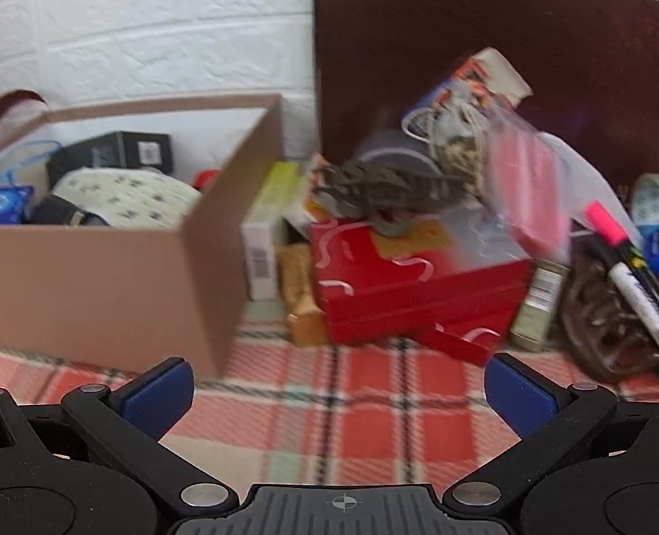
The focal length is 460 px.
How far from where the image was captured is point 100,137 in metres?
0.376

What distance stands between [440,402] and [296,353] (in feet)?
0.334

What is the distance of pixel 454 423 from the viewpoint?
0.857ft

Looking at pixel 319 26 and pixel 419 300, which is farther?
pixel 319 26

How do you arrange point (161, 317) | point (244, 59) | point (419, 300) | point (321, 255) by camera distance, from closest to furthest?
point (161, 317) → point (419, 300) → point (321, 255) → point (244, 59)

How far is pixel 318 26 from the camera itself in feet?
1.229

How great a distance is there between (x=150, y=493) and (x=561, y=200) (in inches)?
13.67

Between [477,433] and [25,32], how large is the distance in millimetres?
596

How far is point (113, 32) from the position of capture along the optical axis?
401 millimetres

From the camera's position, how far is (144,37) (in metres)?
0.404

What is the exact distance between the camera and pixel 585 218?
0.334 metres

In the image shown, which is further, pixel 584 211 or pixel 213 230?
pixel 584 211

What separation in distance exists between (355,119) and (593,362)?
0.297 metres

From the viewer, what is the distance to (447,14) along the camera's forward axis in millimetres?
350

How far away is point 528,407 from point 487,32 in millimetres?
357

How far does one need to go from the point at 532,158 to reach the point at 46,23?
51.5 centimetres

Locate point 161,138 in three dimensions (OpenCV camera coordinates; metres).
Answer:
(-0.176, -0.133, 0.446)

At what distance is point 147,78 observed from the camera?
0.432 meters

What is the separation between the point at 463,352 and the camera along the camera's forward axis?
0.958ft

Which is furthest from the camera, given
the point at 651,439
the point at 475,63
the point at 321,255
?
the point at 475,63

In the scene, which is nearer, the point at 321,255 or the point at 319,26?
the point at 321,255

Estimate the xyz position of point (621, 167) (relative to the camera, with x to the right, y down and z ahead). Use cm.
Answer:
(30.2, -10.1, 40.2)

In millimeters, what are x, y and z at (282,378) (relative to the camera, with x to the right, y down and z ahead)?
(-31, 73, 296)
